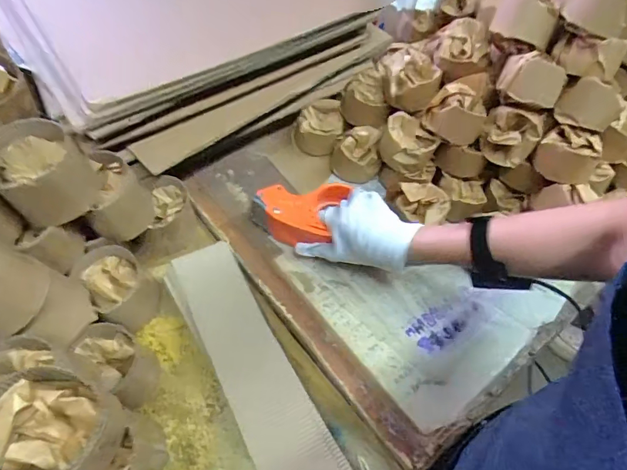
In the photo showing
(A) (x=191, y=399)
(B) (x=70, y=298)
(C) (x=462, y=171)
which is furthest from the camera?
(C) (x=462, y=171)

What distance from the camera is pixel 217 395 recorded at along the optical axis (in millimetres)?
528

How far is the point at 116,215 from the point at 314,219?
0.791 feet

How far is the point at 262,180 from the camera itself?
2.406ft

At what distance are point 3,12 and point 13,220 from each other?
0.47 meters

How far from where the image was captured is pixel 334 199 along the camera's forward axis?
64.4 centimetres

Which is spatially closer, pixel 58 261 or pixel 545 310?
pixel 58 261

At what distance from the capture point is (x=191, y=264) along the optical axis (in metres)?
0.53

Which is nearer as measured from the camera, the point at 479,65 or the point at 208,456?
the point at 208,456

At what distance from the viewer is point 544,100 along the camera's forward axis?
584 mm

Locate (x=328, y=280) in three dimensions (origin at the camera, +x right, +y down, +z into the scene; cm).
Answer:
(2.1, 6.3, 61.8)

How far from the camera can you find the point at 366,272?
0.63 meters

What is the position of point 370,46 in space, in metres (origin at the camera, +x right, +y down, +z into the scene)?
(0.100, -0.330, 0.778)

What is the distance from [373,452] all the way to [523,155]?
429mm

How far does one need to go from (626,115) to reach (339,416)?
56.9 centimetres

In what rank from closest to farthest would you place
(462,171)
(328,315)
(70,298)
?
(70,298) < (328,315) < (462,171)

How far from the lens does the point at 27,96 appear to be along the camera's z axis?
534mm

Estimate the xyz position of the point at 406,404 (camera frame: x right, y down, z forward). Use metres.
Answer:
(0.111, 0.203, 0.532)

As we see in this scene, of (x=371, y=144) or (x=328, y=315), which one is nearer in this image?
(x=328, y=315)

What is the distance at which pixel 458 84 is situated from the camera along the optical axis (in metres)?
0.60

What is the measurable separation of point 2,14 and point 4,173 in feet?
1.45

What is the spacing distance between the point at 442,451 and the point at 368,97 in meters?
0.50

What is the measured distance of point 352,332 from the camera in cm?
57.7
